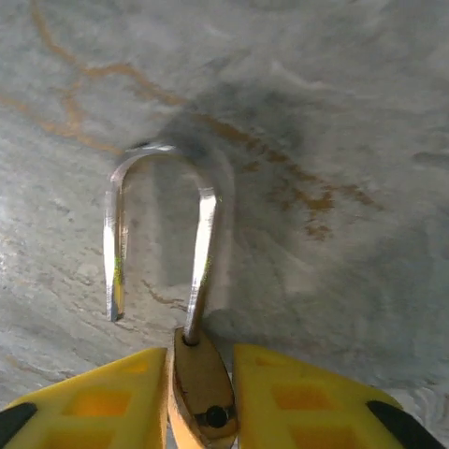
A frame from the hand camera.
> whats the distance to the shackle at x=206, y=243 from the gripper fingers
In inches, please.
around 1.4 in
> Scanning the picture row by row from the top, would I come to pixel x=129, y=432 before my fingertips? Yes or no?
no
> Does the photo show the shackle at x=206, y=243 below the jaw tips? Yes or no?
no
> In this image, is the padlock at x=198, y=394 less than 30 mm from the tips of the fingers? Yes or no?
yes
